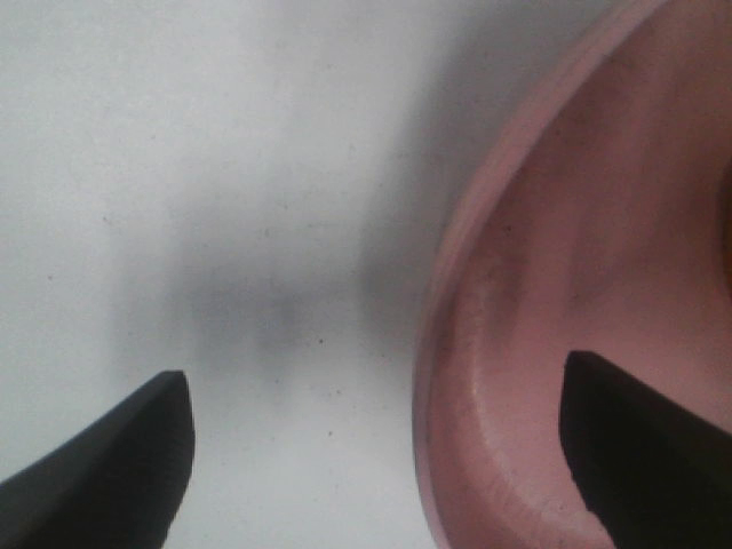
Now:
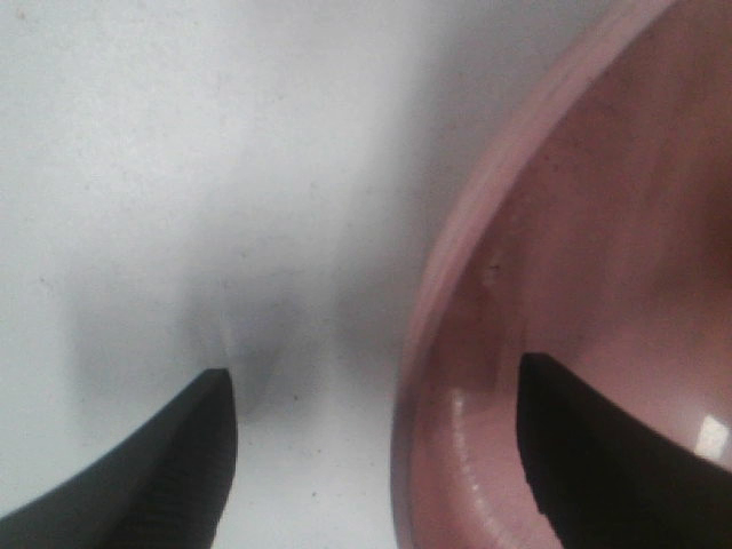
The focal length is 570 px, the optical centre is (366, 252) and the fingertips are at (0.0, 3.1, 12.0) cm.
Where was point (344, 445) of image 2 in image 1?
[362, 388]
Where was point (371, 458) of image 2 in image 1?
[385, 401]
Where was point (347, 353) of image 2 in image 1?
[368, 304]
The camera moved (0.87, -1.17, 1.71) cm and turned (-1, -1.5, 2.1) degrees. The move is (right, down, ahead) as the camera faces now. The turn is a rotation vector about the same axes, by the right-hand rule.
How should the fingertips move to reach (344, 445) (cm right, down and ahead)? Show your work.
Match in image 1: (362, 388)
Lens distortion: small
With the camera's turn undone = (362, 388) rotated by (1, 1.5, -2.1) degrees = (382, 377)
Parallax in y = 377 - 445 = -68 px
Pixels from centre = 377 - 252 = 125 px
Depth = (focal length × move down - pixels from centre × move ahead) / parallax = (570 × (-1.17) - 125 × 1.71) / (-68) = (-666.9 - 213.75) / (-68) = -880.65 / (-68) = 13.0 cm
Right of the camera = (x - centre x) × depth / focal length = (344 - 366) × 13.0 / 570 = -0.5 cm
Down from the camera = (y - centre y) × depth / focal length = (445 - 252) × 13.0 / 570 = 4.4 cm
From the fingertips = (right, down, depth) - fingertips = (-0.5, 4.4, 13.0) - (0.0, 3.1, 12.0) = (-0.5, 1.3, 1.0) cm
Between the fingers? maybe
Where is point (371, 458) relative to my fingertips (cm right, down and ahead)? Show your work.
Match in image 1: (385, 401)
Lens distortion: small
With the camera's turn undone = (385, 401) rotated by (1, 1.5, -2.1) degrees = (405, 390)
Parallax in y = 390 - 458 = -68 px
Pixels from centre = 390 - 252 = 138 px
Depth = (focal length × move down - pixels from centre × move ahead) / parallax = (570 × (-1.17) - 138 × 1.71) / (-68) = (-666.9 - 235.98) / (-68) = -902.88 / (-68) = 13.3 cm
Right of the camera = (x - centre x) × depth / focal length = (371 - 366) × 13.3 / 570 = 0.1 cm
Down from the camera = (y - centre y) × depth / focal length = (458 - 252) × 13.3 / 570 = 4.8 cm
From the fingertips = (right, down, depth) - fingertips = (0.1, 4.8, 13.3) - (0.0, 3.1, 12.0) = (0.1, 1.7, 1.3) cm
Between the fingers? no
